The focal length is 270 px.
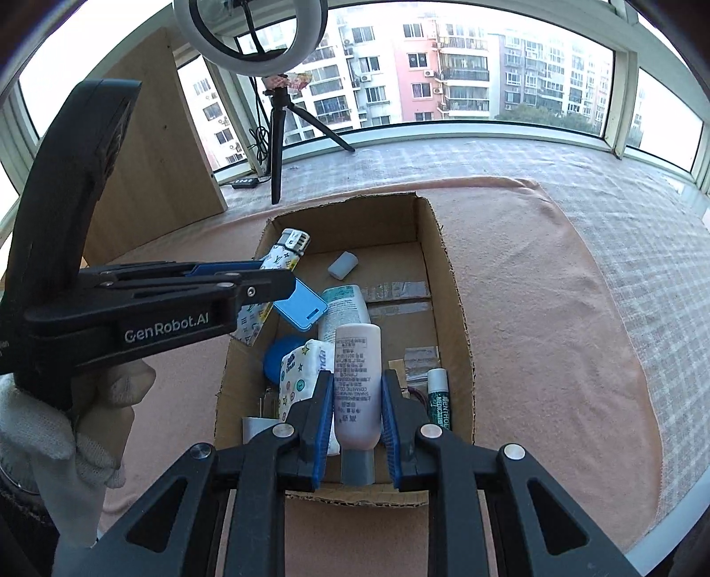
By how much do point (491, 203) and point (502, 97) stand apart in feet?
1.141

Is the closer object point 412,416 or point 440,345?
point 412,416

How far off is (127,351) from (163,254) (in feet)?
1.591

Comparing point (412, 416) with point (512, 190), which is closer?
point (412, 416)

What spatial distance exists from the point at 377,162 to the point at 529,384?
0.414 m

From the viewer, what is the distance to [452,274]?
0.622ft

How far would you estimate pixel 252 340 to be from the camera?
16.7 cm

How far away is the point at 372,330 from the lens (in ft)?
0.376

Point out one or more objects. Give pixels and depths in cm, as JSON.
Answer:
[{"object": "box", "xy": [457, 311], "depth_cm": 17.9}, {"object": "pale pink bottle", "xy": [357, 386], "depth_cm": 10.5}, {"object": "teal tube", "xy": [344, 311], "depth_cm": 23.4}, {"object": "green lip balm", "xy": [439, 395], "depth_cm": 18.6}]

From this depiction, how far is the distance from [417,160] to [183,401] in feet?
1.618

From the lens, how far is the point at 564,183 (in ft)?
1.085

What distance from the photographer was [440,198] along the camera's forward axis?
34.1cm

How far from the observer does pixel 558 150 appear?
39.6 centimetres

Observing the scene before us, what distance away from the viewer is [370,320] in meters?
0.254

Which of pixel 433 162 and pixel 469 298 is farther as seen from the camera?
pixel 433 162

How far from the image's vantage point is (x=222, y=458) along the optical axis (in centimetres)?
6.4

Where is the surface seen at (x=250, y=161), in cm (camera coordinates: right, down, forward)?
(-21.9, -30.4, 47.8)

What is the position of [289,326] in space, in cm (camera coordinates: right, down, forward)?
(-6.7, 1.8, 26.7)
